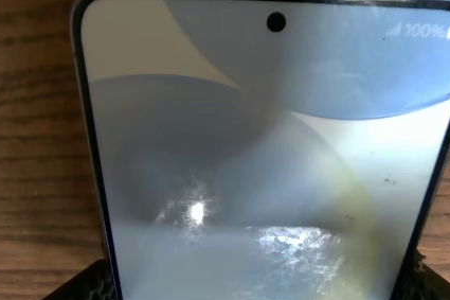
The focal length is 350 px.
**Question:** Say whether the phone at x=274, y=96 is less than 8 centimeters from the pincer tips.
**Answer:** Yep

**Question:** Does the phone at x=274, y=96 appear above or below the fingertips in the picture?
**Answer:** Above

